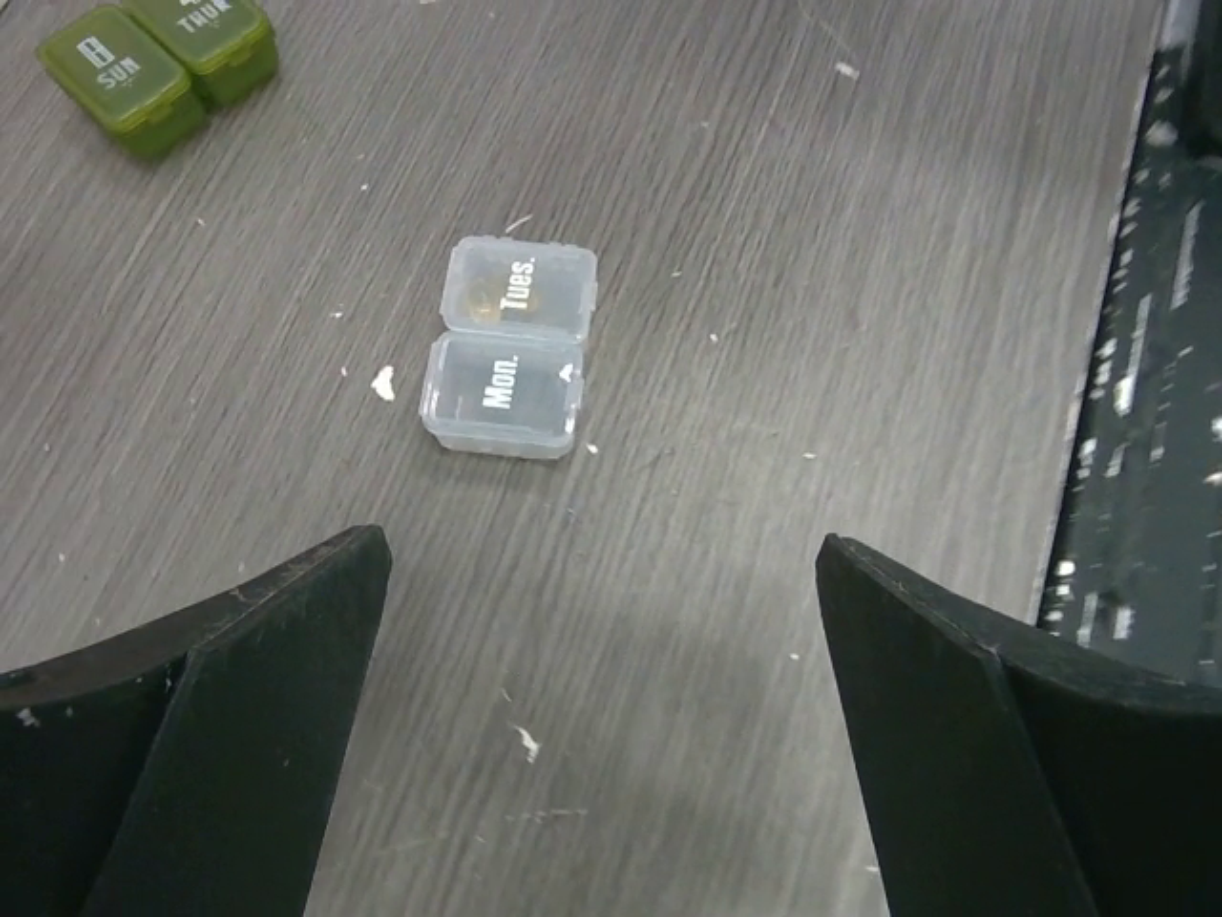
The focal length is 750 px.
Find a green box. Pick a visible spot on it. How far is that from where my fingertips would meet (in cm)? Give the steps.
Where the fingertips would meet: pixel (599, 547), depth: about 14.9 cm
Green box: pixel (104, 62), depth: about 21.6 cm
Forward = object depth - fingertip depth = 21.6 - 14.9 = 6.7 cm
Right of the fingertips: about -14.6 cm
Down from the fingertips: about -13.3 cm
Straight-line distance = sqrt(forward^2 + right^2 + down^2) = sqrt(6.7^2 + (-14.6)^2 + (-13.3)^2) = 20.9 cm
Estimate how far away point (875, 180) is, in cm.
23.7
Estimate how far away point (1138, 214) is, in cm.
23.5
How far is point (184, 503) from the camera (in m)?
0.204
